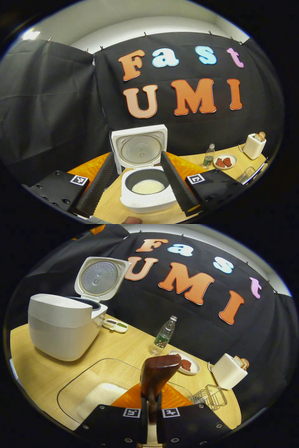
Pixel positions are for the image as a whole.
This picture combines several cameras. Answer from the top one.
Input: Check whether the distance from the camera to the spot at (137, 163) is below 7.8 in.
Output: No
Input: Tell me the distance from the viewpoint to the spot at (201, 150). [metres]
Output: Around 0.76 m.
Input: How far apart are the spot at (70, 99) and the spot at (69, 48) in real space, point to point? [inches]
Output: 26 in or so.
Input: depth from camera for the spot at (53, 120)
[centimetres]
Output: I'd say 41 cm.
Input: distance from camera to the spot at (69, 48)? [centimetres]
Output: Somewhere near 55 cm.
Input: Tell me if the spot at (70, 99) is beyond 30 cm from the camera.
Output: Yes
